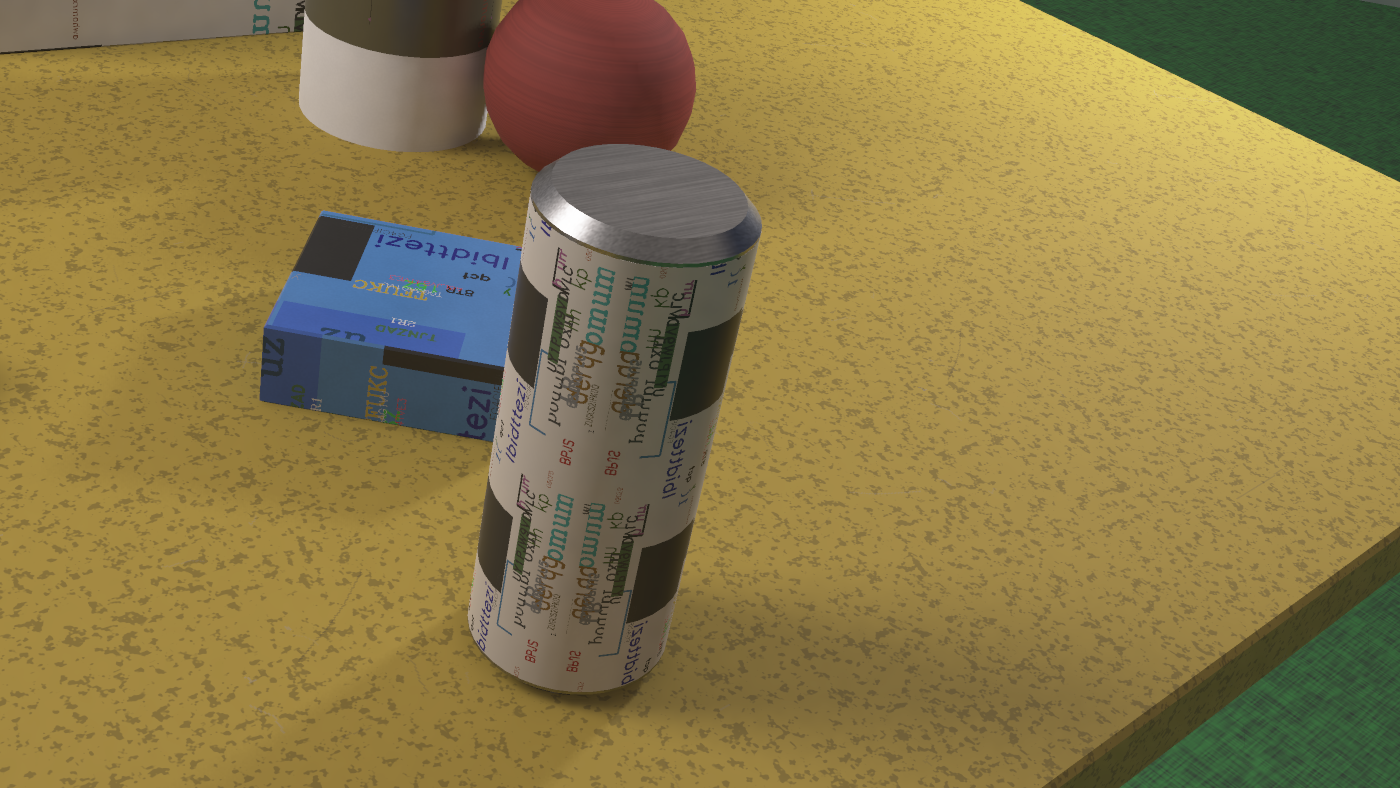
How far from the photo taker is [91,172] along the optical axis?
24.58 inches

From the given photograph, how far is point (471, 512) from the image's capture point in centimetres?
50.1

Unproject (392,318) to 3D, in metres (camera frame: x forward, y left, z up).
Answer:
(0.528, 0.093, 0.023)

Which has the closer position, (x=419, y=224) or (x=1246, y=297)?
(x=419, y=224)

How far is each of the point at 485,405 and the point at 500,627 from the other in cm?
10.4

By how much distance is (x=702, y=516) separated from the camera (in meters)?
0.52

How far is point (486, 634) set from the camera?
44.2 cm

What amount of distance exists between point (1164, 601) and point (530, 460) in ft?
0.73

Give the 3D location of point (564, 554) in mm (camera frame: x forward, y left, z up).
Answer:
(416, 32, -38)

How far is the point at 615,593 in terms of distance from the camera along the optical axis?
0.42m

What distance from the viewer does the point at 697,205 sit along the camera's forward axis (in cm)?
39.0

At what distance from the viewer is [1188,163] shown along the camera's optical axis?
0.83m

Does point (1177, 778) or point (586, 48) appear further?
point (1177, 778)

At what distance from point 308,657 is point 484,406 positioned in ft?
0.36

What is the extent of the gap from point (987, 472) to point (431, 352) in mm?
185

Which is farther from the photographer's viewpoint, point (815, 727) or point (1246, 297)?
point (1246, 297)

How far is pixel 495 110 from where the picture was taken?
66.2cm
